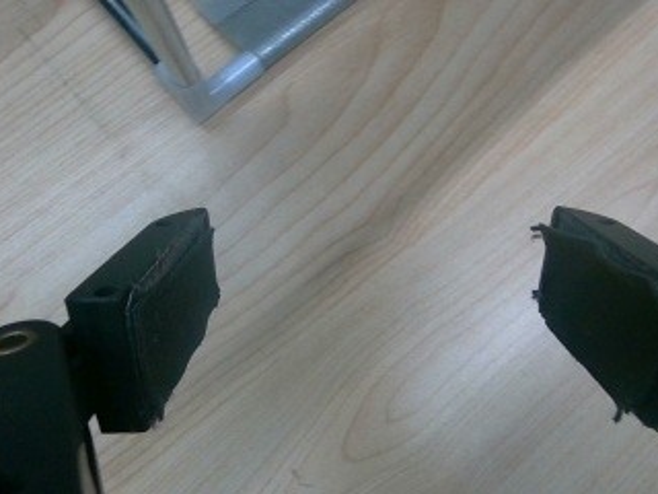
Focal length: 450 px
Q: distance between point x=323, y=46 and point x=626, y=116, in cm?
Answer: Point x=323, y=46 and point x=626, y=116 sit about 13.7 cm from each other.
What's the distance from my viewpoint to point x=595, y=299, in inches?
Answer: Point x=595, y=299 has a depth from the camera of 3.3 in.
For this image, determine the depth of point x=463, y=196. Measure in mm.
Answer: Looking through the camera, point x=463, y=196 is about 184 mm away.
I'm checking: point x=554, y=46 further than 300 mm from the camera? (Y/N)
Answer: N
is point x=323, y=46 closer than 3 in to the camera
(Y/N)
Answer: N
